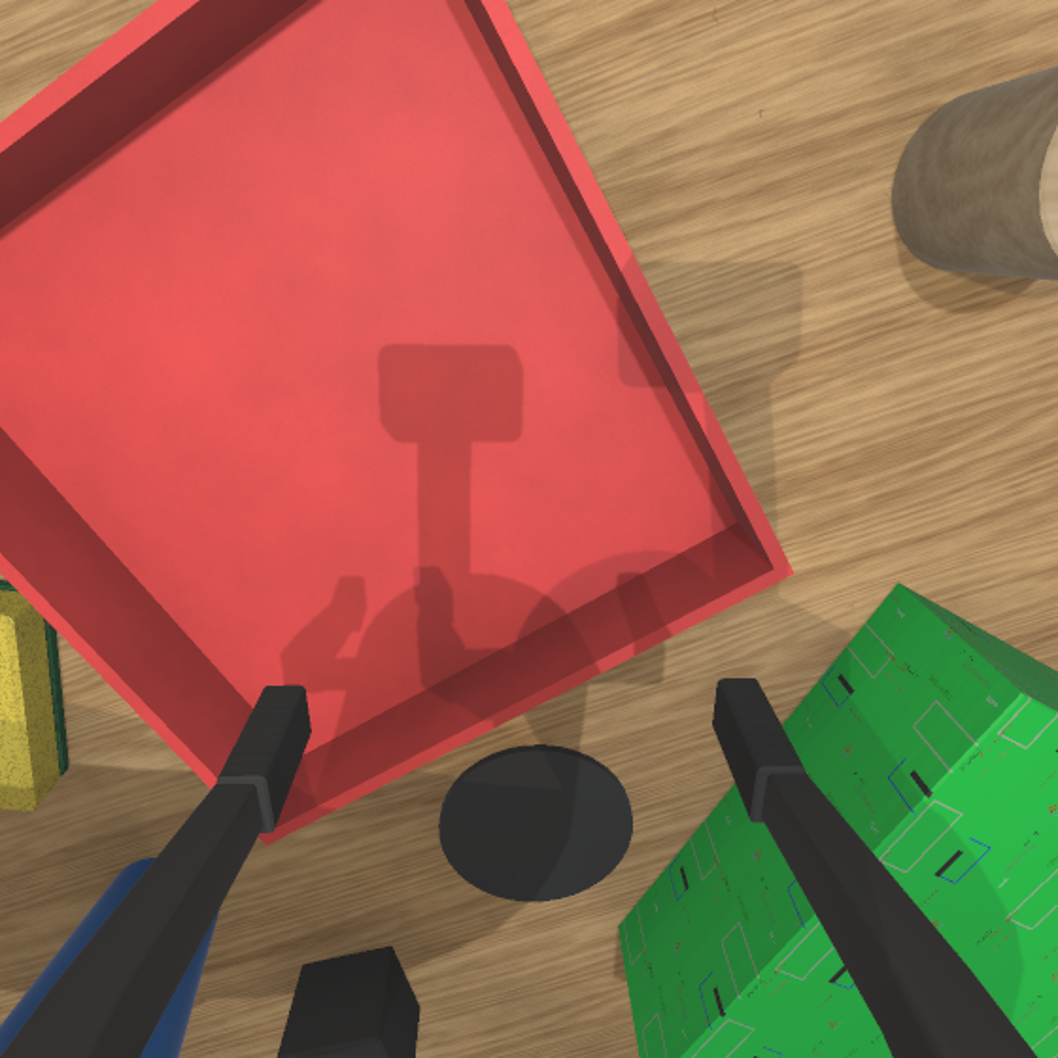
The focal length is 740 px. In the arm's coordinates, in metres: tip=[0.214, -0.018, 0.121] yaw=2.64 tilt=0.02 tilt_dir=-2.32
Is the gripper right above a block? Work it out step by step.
Block: at (352, 1009)
Where the gripper would land: (509, 505)
Offset right in the picture ~ -0.073 m
Offset up in the picture ~ -0.225 m
Picture right, in the arm's axes = (cos(yaw), sin(yaw)) = (cos(2.64), sin(2.64)) = (-0.877, 0.481)
Picture up, in the arm's axes = (-sin(yaw), cos(yaw)) = (-0.481, -0.877)
Move = offset right * picture right + offset up * picture up = -0.073 * (-0.877, 0.481) + (-0.225) * (-0.481, -0.877) = (0.172, 0.162) m
Target = tip + move = (0.214, -0.018) + (0.172, 0.162) = (0.386, 0.144) m
Distance to move = sqrt(0.172**2 + 0.162**2) = 0.236 m
Lined up (within 0.02 m)? 0.236 >= 0.02, so no
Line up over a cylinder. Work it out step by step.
Cylinder: at (985, 182)
Where the gripper would land: (509, 505)
Offset right in the picture ~ 0.123 m
Offset up in the picture ~ 0.104 m
Picture right, in the arm's axes = (cos(yaw), sin(yaw)) = (cos(2.64), sin(2.64)) = (-0.877, 0.481)
Picture up, in the arm's axes = (-sin(yaw), cos(yaw)) = (-0.481, -0.877)
Move = offset right * picture right + offset up * picture up = 0.123 * (-0.877, 0.481) + 0.104 * (-0.481, -0.877) = (-0.158, -0.032) m
Target = tip + move = (0.214, -0.018) + (-0.158, -0.032) = (0.056, -0.050) m
Distance to move = sqrt((-0.158)**2 + (-0.032)**2) = 0.161 m
Lined up to begin with (within 0.02 m)? 0.161 >= 0.02, so no
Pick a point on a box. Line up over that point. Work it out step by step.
Box: at (922, 800)
Where the gripper would land: (509, 505)
Offset right in the picture ~ 0.128 m
Offset up in the picture ~ -0.073 m
Picture right, in the arm's axes = (cos(yaw), sin(yaw)) = (cos(2.64), sin(2.64)) = (-0.877, 0.481)
Picture up, in the arm's axes = (-sin(yaw), cos(yaw)) = (-0.481, -0.877)
Move = offset right * picture right + offset up * picture up = 0.128 * (-0.877, 0.481) + (-0.073) * (-0.481, -0.877) = (-0.077, 0.126) m
Target = tip + move = (0.214, -0.018) + (-0.077, 0.126) = (0.137, 0.108) m
Distance to move = sqrt((-0.077)**2 + 0.126**2) = 0.148 m
Lined up to begin with (within 0.02 m)? 0.148 >= 0.02, so no
